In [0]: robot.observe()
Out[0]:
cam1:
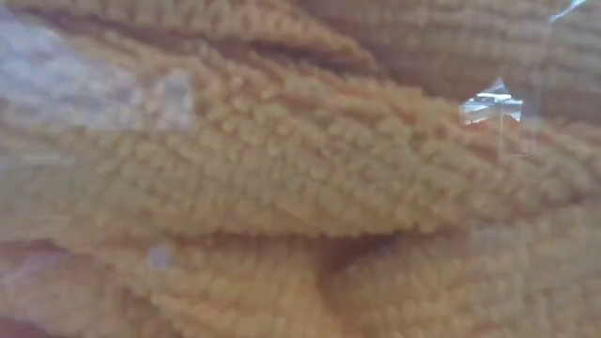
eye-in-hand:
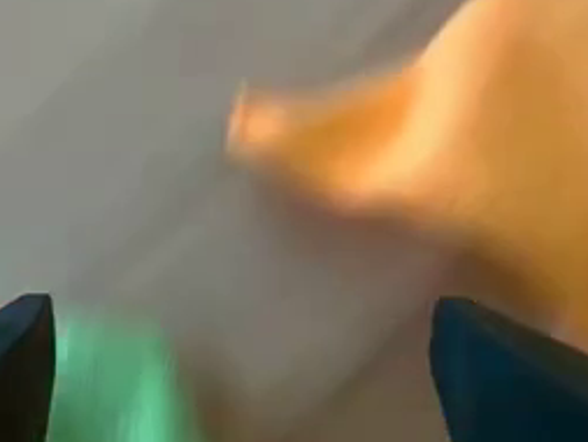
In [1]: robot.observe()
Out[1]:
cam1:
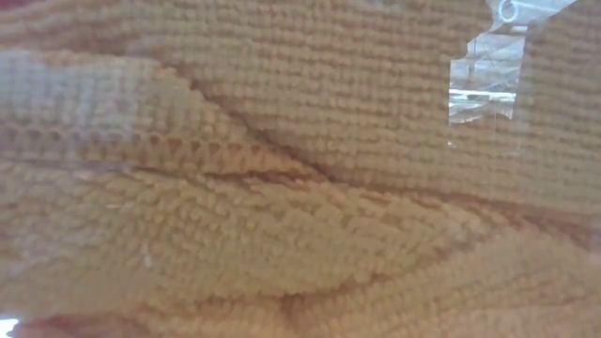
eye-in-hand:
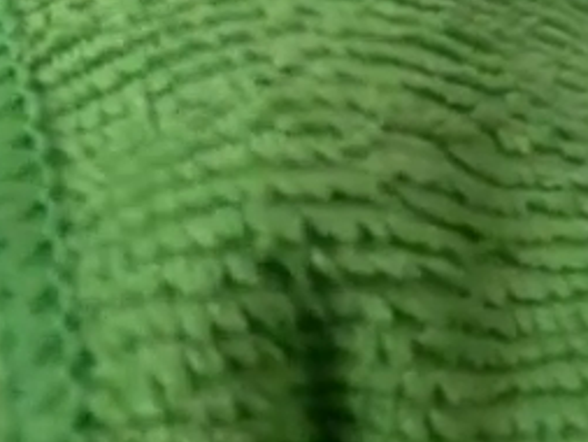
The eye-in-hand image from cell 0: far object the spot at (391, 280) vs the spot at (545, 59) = the spot at (391, 280)
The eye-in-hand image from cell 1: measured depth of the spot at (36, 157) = 6 centimetres
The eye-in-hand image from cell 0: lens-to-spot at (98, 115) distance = 26 centimetres
